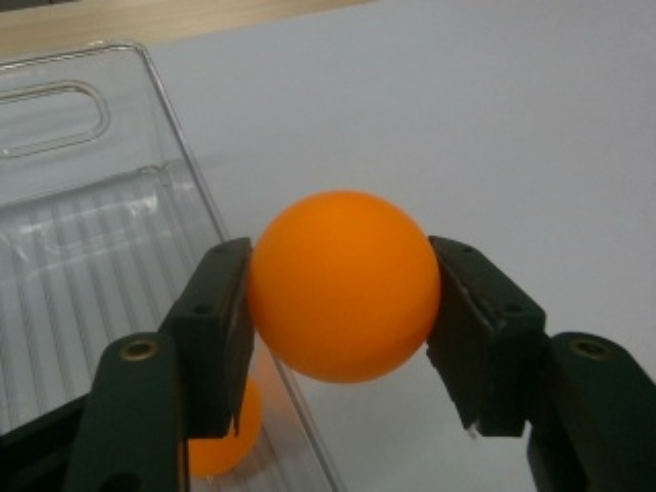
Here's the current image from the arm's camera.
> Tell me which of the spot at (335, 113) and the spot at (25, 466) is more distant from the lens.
the spot at (335, 113)
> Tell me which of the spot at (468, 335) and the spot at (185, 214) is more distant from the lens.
the spot at (185, 214)
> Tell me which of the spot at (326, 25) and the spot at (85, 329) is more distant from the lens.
the spot at (326, 25)
